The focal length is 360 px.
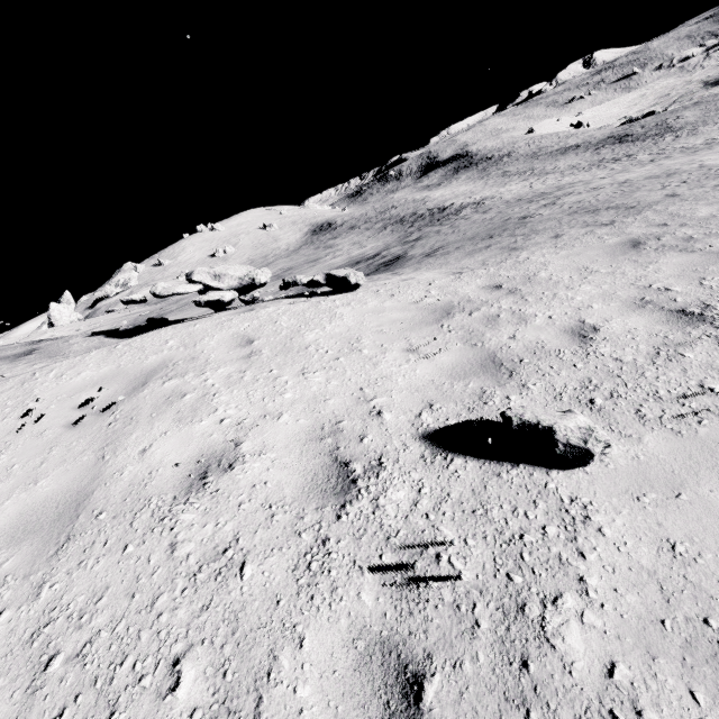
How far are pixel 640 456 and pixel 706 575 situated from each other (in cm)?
85

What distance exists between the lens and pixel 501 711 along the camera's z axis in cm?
157

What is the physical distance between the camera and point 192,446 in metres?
3.31

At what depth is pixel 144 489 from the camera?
2.96 metres

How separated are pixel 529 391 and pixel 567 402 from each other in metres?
0.36

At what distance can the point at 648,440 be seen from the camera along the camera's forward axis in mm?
2635

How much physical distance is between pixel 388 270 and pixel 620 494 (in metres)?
11.6

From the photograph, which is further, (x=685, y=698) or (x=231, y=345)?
(x=231, y=345)

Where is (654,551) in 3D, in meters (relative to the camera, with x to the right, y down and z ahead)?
(1.62, 1.06, 1.98)

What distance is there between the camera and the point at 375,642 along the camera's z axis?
194 cm

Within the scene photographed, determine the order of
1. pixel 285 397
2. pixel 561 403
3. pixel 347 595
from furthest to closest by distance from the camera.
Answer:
pixel 285 397 > pixel 561 403 > pixel 347 595

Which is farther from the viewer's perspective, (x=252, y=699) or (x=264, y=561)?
(x=264, y=561)

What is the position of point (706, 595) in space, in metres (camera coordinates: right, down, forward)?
(1.69, 1.15, 1.75)

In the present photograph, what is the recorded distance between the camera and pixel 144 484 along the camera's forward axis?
3.00m

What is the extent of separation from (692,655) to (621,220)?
9550 mm

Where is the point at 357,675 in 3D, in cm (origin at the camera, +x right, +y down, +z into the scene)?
(-1, 160, 182)

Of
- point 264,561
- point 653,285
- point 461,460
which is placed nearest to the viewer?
point 264,561

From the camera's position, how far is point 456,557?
7.32 feet

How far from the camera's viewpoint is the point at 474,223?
835 inches

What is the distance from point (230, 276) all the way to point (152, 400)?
12.9 ft

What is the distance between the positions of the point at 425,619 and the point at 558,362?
2.90 metres

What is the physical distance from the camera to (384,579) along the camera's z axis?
2.23 metres

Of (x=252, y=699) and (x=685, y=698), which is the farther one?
(x=252, y=699)
